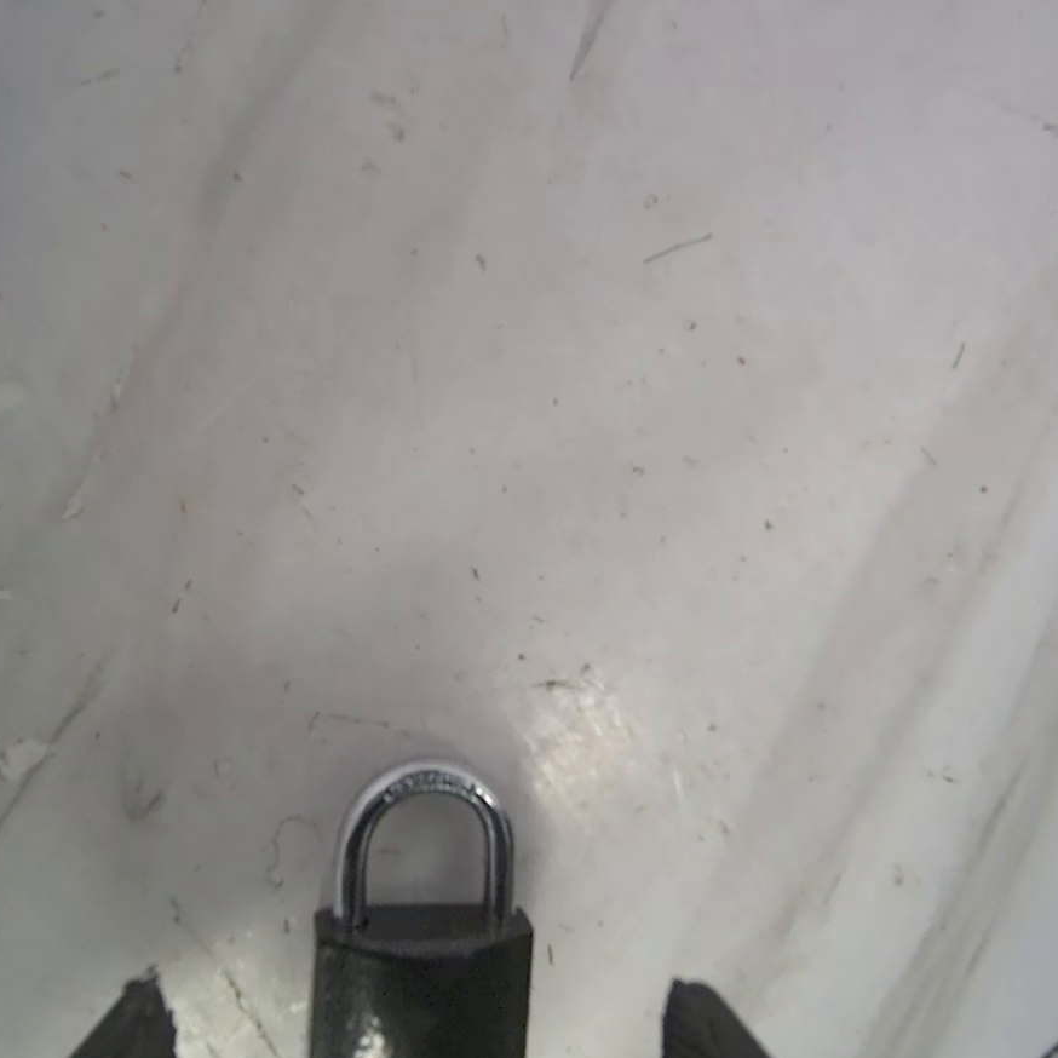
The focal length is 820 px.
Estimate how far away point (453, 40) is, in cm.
11.7
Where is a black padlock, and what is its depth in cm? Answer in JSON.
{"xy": [420, 1036], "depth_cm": 11.6}
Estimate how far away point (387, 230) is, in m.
0.118
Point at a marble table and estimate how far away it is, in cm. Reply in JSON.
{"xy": [544, 358], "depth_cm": 12.2}
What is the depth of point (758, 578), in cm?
13.0
